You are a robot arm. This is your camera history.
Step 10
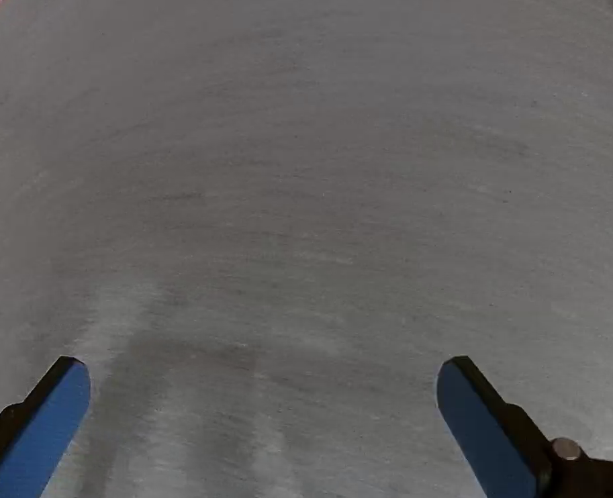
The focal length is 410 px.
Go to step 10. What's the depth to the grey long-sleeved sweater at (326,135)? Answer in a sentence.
The camera depth at the grey long-sleeved sweater at (326,135) is 162 mm.
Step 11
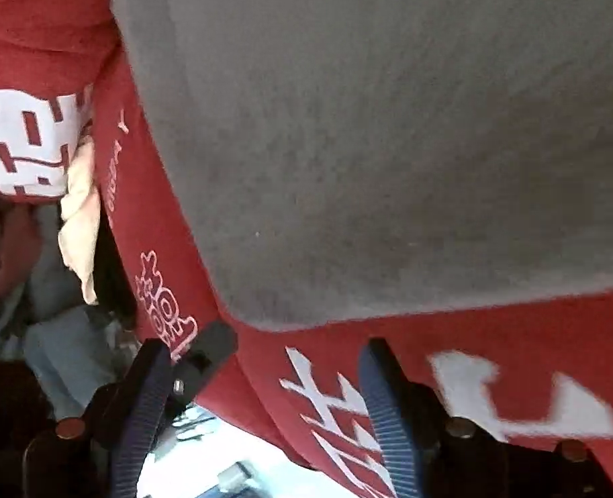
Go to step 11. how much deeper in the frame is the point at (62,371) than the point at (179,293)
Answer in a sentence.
The point at (62,371) is farther from the camera than the point at (179,293) by 237 mm.
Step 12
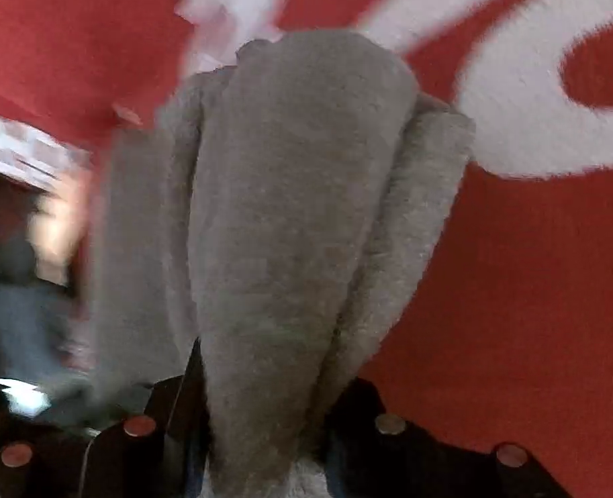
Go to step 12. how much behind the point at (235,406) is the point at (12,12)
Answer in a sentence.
Behind the point at (235,406), at a greater camera distance, sits the point at (12,12), by 133 mm.
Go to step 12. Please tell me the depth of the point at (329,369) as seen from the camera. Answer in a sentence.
Looking through the camera, the point at (329,369) is about 96 mm away.
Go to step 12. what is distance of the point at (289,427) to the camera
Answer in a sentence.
By my estimate, the point at (289,427) is 92 mm from the camera.
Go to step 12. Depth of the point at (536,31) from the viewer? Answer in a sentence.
Along the camera's viewing axis, the point at (536,31) is 106 mm out.
